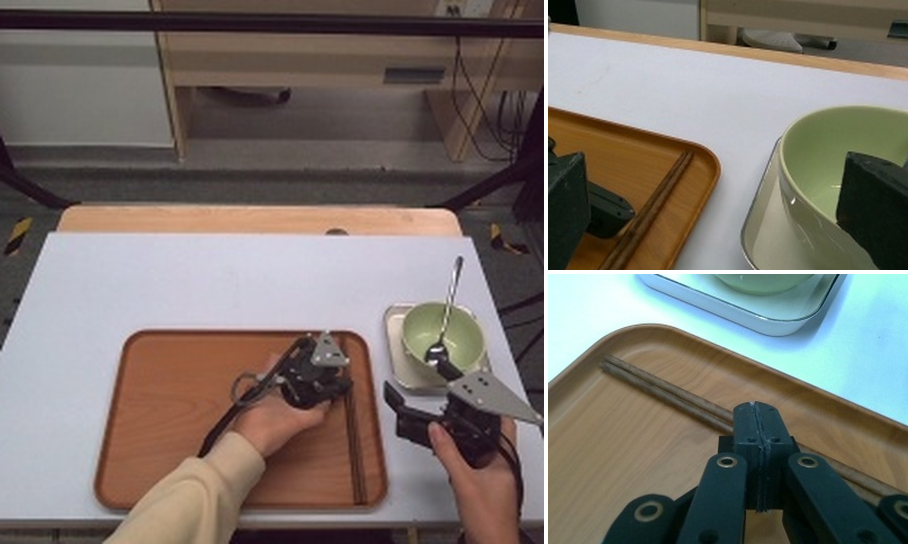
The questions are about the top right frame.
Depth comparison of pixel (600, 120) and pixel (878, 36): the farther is pixel (878, 36).
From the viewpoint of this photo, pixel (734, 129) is thirty-one centimetres away.
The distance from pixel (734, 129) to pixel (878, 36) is one hundred twenty-four centimetres.
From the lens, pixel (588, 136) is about twenty-eight centimetres away.
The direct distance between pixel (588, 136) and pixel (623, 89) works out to ten centimetres.
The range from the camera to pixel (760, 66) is forty-three centimetres.
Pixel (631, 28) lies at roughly one hundred fifty-eight centimetres from the camera.
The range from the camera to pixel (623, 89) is thirty-six centimetres.
